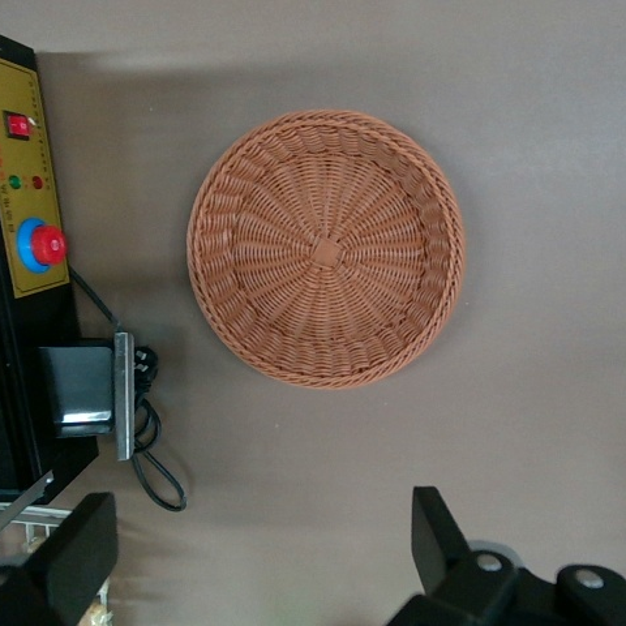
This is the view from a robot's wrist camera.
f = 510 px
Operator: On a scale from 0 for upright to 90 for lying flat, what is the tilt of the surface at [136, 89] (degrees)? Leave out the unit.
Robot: 90
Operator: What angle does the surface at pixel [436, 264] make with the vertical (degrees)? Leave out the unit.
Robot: 32
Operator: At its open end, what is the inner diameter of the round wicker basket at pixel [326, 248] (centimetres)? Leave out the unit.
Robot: 27.7
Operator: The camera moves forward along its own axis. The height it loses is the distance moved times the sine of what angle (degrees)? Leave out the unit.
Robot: 75
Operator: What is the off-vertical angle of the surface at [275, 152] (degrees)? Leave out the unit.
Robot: 41
